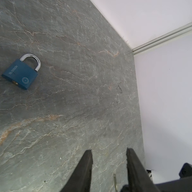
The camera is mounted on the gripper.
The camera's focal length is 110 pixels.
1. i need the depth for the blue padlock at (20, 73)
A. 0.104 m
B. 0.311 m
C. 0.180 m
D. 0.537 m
C
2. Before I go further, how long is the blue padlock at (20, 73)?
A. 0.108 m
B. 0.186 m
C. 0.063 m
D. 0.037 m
C
